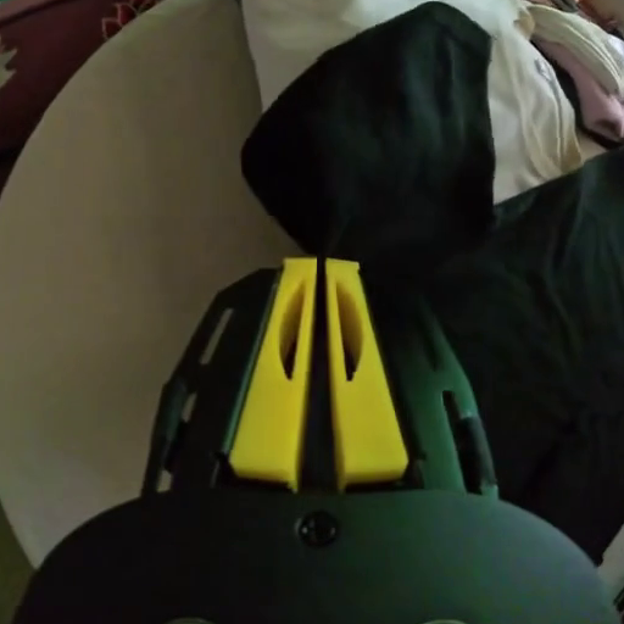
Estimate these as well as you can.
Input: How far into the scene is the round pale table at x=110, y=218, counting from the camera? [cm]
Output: 21.3 cm.
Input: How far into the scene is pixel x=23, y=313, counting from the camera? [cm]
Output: 19.1 cm.
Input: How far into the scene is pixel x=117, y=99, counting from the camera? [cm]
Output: 22.1 cm.
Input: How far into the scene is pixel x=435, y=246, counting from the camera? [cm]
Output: 24.0 cm.
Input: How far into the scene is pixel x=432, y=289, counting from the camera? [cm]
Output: 25.3 cm.
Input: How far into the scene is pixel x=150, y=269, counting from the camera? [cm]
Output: 21.6 cm.
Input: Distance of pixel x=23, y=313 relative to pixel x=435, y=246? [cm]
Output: 30.3 cm.
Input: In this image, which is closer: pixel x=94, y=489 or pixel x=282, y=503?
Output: Pixel x=282, y=503.
